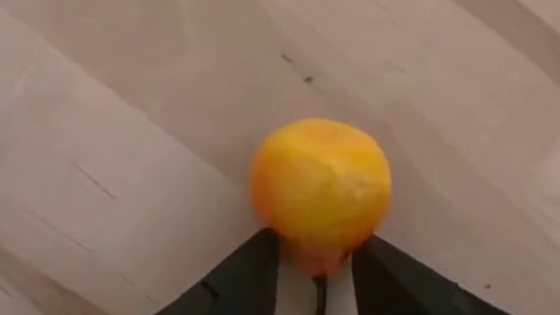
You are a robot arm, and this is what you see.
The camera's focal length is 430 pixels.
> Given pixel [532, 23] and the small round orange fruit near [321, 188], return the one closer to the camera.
The small round orange fruit near [321, 188].
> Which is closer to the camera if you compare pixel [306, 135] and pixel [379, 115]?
Pixel [306, 135].
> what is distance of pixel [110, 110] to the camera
About 10.9 cm.
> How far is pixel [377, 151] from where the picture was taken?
About 9.9 cm.
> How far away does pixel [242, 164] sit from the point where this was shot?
About 11.1 cm.
